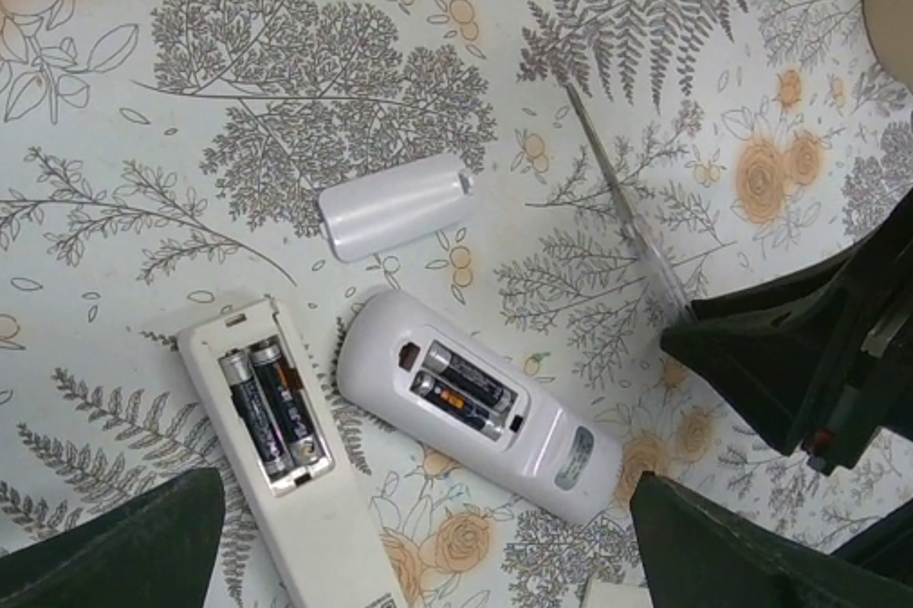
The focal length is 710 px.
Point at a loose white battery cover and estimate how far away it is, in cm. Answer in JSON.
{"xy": [396, 206], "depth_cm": 26.3}
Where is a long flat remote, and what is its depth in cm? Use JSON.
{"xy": [332, 596], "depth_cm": 24.9}
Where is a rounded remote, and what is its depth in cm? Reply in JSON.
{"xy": [549, 460], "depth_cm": 29.2}
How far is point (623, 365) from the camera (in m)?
0.338
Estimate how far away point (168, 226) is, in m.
0.230
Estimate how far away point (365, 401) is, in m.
0.259
